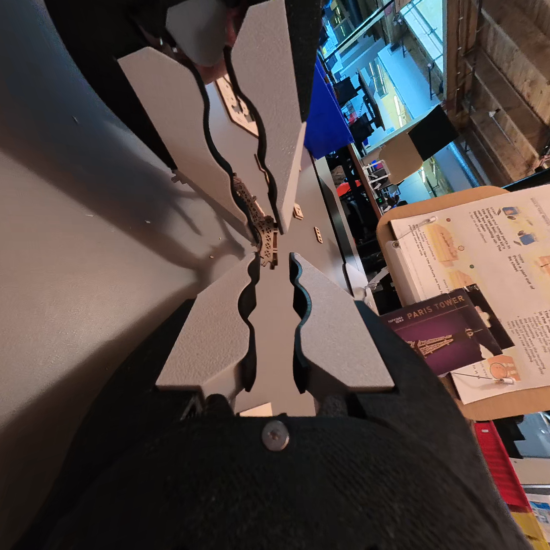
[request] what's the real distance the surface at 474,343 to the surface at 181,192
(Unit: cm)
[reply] 39.0 cm
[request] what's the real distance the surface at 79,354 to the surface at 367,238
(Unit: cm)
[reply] 235.8 cm
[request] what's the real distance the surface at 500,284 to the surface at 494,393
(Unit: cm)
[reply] 15.9 cm
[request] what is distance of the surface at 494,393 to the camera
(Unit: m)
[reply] 0.313 m
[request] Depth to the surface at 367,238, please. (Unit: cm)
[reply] 221.1 cm
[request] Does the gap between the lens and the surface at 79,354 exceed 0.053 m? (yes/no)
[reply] yes
